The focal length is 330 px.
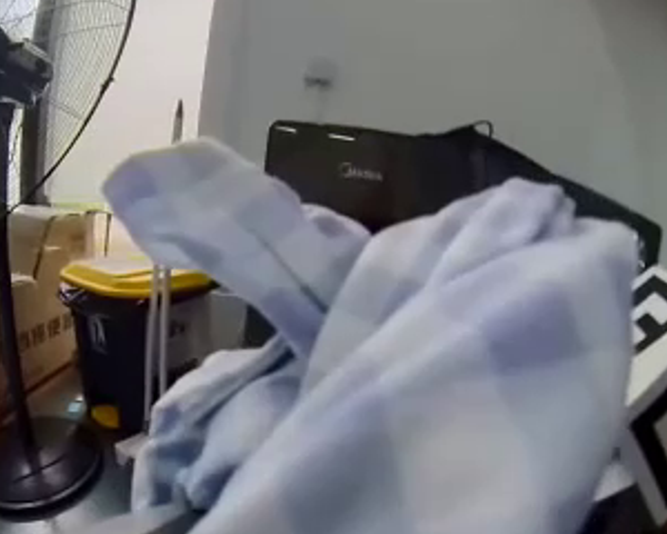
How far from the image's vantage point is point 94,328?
0.79 m

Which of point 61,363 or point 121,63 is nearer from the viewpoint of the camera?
point 61,363

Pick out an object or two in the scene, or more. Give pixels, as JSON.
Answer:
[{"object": "blue cloth", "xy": [416, 486]}]

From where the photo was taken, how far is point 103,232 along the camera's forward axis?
115.0 cm

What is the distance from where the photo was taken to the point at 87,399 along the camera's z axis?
0.85m

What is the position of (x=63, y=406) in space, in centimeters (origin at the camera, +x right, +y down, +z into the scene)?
(-94.1, 46.6, 85.8)

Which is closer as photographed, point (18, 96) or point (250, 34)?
point (18, 96)

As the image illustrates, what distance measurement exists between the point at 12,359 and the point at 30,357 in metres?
0.36

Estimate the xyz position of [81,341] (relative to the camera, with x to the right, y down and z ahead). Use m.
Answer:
(-0.769, 0.206, 0.822)

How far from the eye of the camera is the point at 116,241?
3.840ft

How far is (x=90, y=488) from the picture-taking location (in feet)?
1.93

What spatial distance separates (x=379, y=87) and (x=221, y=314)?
89.7 cm

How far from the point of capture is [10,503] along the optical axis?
41.4 cm

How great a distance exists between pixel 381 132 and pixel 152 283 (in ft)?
2.02

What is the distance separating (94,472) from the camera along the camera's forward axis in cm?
62.8

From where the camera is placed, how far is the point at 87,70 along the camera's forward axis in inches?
48.77

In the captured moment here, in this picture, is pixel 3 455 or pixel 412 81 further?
pixel 412 81

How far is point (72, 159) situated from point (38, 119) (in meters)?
0.29
